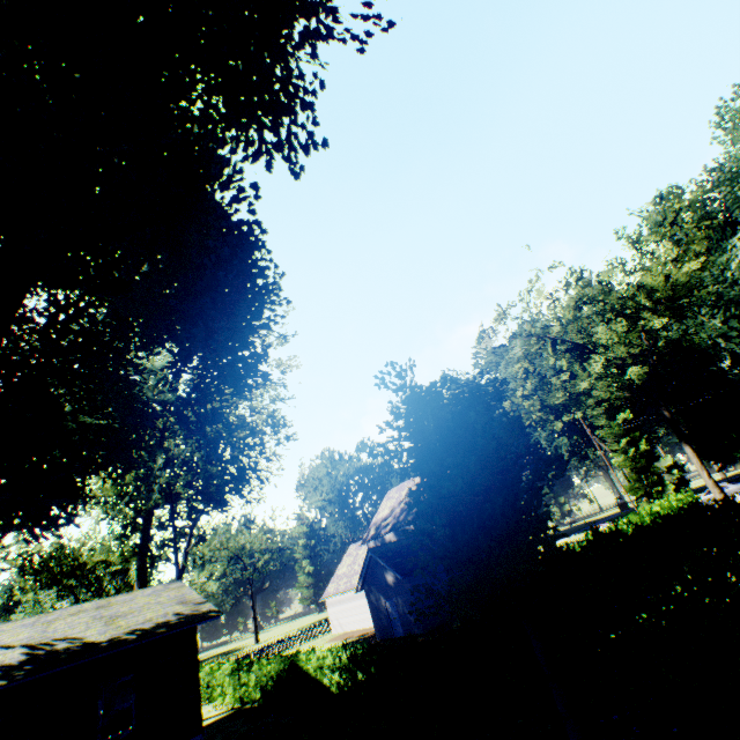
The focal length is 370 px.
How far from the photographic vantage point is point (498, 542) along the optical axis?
8.30 metres

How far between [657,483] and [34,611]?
9615 centimetres

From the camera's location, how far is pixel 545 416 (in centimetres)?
6372

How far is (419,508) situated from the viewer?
872cm

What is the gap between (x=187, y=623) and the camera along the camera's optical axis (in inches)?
531

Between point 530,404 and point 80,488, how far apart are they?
6027cm

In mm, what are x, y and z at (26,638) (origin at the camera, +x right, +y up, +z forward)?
(-12485, -9758, 13430)

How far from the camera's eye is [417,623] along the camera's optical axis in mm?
23734

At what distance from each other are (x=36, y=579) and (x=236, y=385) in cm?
4862

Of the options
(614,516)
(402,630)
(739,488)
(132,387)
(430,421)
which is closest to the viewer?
(430,421)

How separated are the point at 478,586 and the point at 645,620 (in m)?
3.14

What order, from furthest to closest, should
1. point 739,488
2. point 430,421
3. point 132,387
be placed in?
point 739,488 → point 132,387 → point 430,421

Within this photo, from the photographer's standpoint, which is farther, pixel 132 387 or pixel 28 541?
pixel 132 387

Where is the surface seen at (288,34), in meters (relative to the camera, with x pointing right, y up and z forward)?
(-1.50, 6.17, 6.80)

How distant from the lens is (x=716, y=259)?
139 feet

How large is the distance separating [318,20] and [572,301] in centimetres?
2647

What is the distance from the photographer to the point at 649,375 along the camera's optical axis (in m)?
58.2

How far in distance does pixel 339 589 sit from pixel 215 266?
3765 cm

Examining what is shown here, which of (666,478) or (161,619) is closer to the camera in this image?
(161,619)

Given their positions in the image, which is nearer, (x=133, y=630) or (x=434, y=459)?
(x=434, y=459)

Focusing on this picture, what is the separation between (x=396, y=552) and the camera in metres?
27.2

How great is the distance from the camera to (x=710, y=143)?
41.3 meters

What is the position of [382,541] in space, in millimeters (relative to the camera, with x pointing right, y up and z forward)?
(1124, -15894, 34250)
